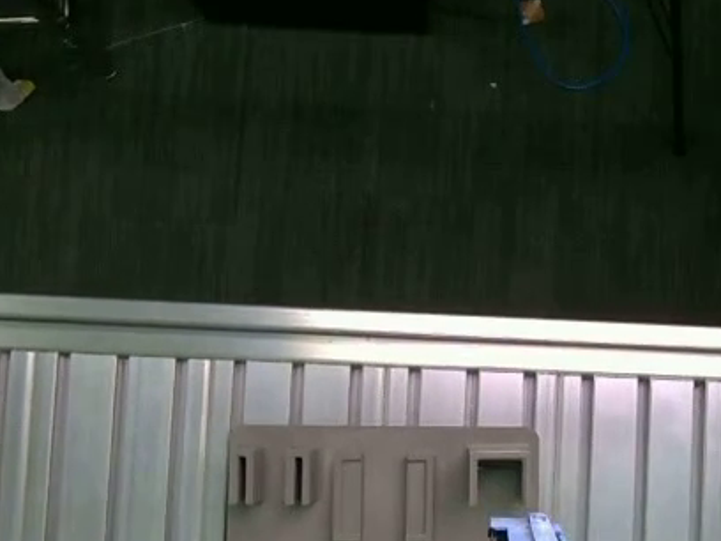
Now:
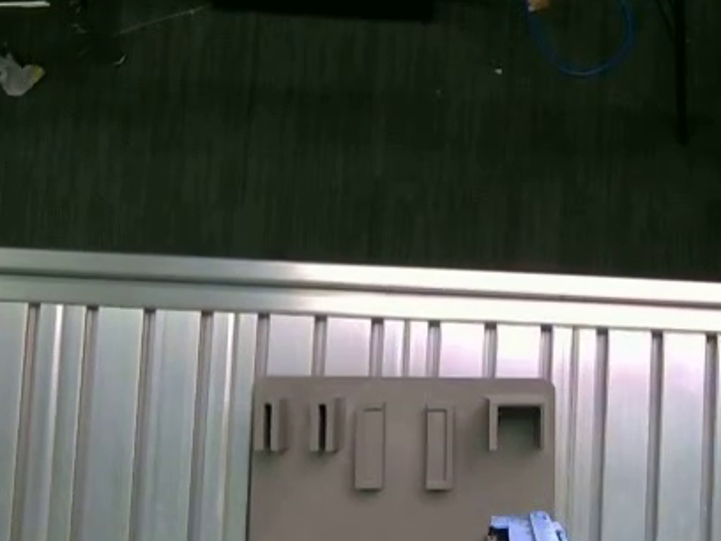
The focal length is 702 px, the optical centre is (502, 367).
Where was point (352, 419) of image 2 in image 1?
[330, 471]
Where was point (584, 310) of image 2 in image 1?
[569, 355]
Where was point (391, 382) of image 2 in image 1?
[370, 432]
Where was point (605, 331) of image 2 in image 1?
[590, 377]
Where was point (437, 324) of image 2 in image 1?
[417, 370]
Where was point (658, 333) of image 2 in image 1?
[645, 379]
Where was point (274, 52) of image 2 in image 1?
[267, 65]
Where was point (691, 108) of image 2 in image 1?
[688, 122]
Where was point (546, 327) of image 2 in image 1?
[530, 374]
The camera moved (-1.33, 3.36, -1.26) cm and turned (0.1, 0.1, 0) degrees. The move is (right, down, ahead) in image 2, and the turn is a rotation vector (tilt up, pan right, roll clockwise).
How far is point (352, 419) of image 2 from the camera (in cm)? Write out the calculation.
Match in image 1: (330, 471)
Lens distortion: small
Without the rotation = (330, 471) rotated by (-0.1, -0.1, 0) degrees = (329, 472)
Disparity in y = 472 − 419 = 53 px
Pixels from centre = 472 − 367 = 105 px
Depth = (focal length × move down − pixels from centre × move ahead) / disparity = (702 × 3.36 − 105 × (-1.26)) / 53 = (2358.72 − (-132.3)) / 53 = 2491.02 / 53 = 47.0 cm
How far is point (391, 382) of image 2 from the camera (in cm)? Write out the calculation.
Match in image 1: (370, 432)
Lens distortion: small
Without the rotation = (370, 432) rotated by (-0.1, -0.1, 0) degrees = (369, 433)
Disparity in y = 433 − 382 = 51 px
Pixels from centre = 433 − 367 = 66 px
Depth = (focal length × move down − pixels from centre × move ahead) / disparity = (702 × 3.36 − 66 × (-1.26)) / 51 = (2358.72 − (-83.16)) / 51 = 2441.88 / 51 = 47.9 cm
